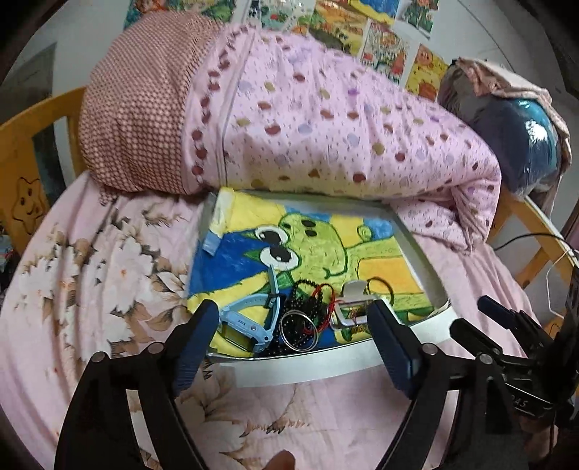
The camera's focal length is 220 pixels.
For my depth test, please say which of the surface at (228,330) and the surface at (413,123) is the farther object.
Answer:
The surface at (413,123)
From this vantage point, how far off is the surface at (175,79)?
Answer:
22.0 cm
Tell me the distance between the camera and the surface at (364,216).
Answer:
41.6 cm
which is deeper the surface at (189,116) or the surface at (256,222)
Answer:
The surface at (256,222)
